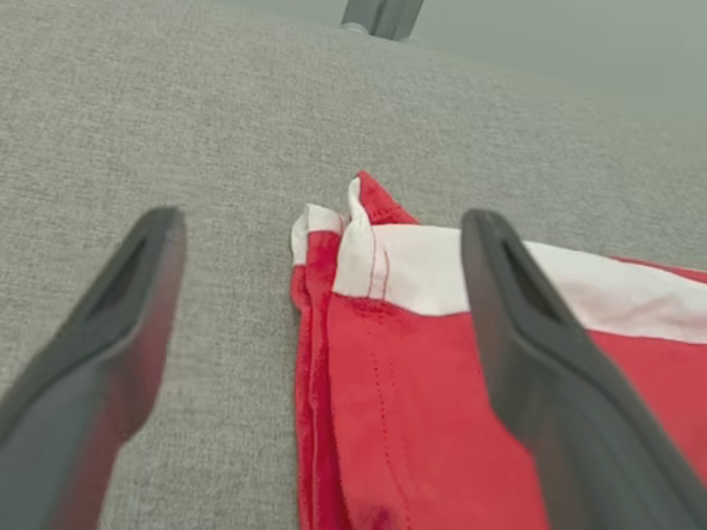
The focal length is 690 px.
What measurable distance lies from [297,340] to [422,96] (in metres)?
0.18

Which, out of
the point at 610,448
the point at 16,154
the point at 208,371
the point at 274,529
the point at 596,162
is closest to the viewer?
the point at 610,448

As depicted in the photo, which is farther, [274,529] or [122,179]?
[122,179]

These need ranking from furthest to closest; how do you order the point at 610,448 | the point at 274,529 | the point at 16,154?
1. the point at 16,154
2. the point at 274,529
3. the point at 610,448

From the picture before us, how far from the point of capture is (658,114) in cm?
43.0

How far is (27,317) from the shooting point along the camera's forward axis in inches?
7.31

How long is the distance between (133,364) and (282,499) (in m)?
0.11

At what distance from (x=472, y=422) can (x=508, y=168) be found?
150 mm

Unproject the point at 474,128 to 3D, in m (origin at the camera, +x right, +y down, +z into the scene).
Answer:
(0.059, -0.066, 0.332)

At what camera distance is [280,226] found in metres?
0.24

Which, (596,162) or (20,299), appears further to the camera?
(596,162)

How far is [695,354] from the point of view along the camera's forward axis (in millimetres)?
234

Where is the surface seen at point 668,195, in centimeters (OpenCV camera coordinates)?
(15.2, -3.4, 34.1)

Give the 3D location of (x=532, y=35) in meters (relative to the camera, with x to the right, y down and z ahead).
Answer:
(0.189, -0.242, 0.721)

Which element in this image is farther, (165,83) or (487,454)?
(165,83)

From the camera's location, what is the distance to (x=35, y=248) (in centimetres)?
20.1

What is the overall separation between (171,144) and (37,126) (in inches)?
1.90

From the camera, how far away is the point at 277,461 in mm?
182

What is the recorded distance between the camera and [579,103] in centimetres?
40.6

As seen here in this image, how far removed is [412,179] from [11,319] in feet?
0.53

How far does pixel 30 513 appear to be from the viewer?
6.2 cm

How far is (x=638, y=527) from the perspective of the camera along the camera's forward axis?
0.218 ft

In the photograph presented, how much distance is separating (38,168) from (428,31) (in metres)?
0.55
